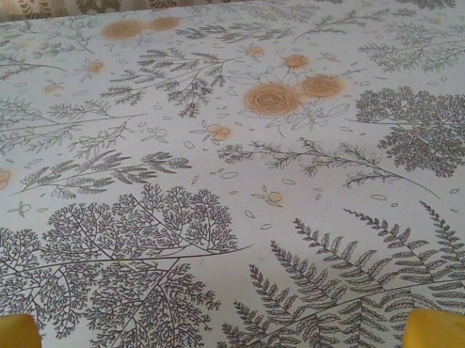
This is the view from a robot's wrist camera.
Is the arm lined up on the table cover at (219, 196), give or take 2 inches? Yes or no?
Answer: Yes
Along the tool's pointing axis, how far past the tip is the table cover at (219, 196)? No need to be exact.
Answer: 5 inches
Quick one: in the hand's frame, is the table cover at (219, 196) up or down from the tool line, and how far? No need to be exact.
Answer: 1 inch down
